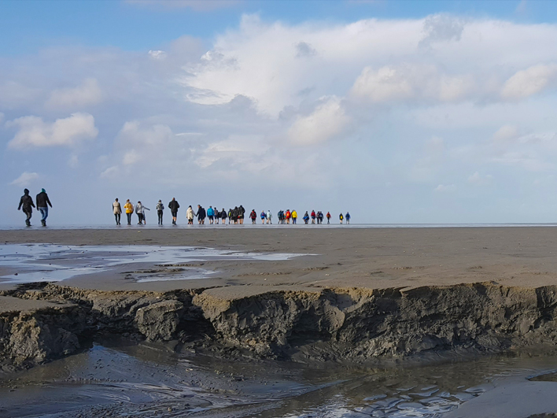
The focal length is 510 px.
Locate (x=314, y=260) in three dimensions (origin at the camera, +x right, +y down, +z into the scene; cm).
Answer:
(55, 80, 777)

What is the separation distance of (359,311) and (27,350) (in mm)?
2696

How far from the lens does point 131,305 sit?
453 cm

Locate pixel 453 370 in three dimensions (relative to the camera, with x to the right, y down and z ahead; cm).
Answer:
(141, 130, 408)

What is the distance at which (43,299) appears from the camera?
4.72 m

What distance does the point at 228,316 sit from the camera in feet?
14.2

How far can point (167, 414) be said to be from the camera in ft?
10.0

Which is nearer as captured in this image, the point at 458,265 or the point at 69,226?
the point at 458,265

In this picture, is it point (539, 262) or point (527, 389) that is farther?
point (539, 262)

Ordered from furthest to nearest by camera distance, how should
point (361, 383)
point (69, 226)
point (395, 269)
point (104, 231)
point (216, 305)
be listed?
point (69, 226)
point (104, 231)
point (395, 269)
point (216, 305)
point (361, 383)

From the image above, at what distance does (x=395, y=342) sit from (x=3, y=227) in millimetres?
23657

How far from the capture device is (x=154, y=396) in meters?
3.36

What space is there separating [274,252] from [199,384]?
240 inches

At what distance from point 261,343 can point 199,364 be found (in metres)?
0.57

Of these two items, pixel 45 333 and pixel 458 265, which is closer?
pixel 45 333

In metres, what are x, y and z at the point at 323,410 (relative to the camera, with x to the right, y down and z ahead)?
(0.29, 1.27, 3.19)

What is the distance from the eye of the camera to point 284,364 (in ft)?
13.5

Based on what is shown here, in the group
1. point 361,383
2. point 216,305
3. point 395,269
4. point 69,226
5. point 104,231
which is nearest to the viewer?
point 361,383

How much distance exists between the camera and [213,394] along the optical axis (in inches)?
135

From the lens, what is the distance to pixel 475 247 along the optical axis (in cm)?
1015

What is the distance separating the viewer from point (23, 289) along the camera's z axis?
5.23 m

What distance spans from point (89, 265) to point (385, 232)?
41.1 ft

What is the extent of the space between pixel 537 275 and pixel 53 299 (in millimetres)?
4905
